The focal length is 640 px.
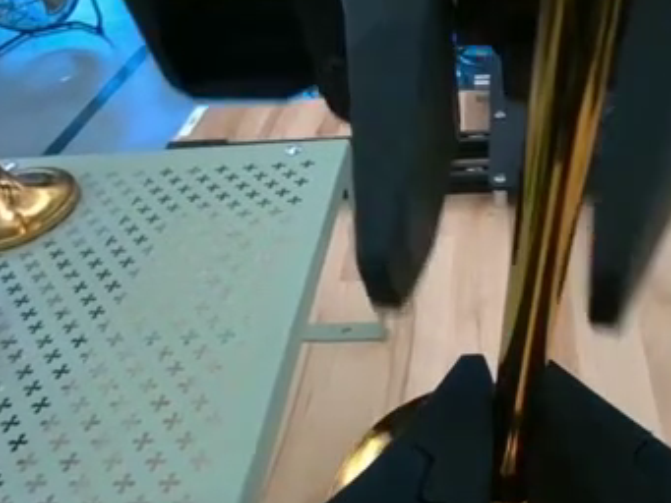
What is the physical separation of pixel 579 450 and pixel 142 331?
242mm

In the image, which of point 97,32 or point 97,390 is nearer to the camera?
point 97,390

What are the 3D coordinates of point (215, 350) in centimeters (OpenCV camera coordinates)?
(-4.6, 4.0, 26.4)

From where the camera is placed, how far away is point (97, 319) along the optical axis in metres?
0.296

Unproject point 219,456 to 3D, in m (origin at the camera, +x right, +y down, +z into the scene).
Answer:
(-0.039, 0.071, 0.225)

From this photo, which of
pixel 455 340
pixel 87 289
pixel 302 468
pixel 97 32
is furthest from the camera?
pixel 97 32

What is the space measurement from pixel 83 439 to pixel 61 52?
159.58 inches

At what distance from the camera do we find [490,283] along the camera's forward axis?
1.564ft

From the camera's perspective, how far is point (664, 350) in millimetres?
393

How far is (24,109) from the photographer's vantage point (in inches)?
130.82

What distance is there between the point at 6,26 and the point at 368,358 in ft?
14.185

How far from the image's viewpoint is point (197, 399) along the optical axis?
0.248 metres

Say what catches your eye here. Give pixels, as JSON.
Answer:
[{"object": "stem", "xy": [548, 215]}]

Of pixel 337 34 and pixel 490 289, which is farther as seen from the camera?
pixel 490 289

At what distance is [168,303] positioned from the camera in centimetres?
29.4

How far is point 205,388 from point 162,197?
14.3 cm

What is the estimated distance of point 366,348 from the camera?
0.455m

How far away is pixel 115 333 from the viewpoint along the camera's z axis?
11.30 inches
